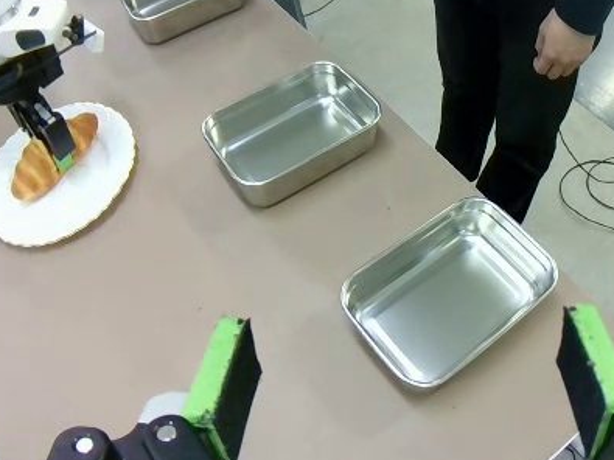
What horizontal direction, left or right, takes the plate at x=89, y=187 to the tray at x=307, y=125 in this picture?
right
Given that the tray at x=307, y=125 won't move, must the bread go left or right to reach it?
right
